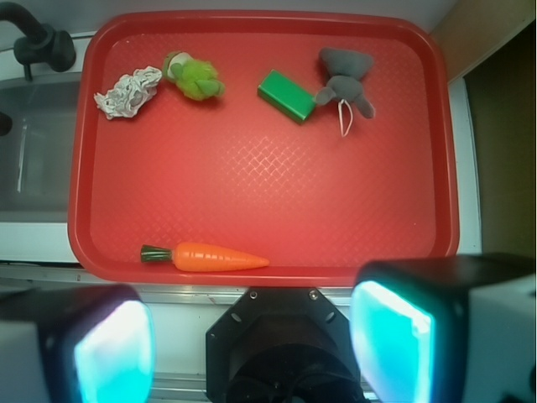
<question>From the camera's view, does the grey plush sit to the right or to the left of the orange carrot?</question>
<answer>Right</answer>
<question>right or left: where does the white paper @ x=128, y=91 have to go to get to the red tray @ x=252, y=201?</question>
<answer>Right</answer>
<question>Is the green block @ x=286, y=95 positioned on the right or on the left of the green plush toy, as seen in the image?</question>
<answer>Right</answer>
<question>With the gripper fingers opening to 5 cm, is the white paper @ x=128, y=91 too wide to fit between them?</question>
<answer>No</answer>
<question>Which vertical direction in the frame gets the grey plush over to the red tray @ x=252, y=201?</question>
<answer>Down</answer>
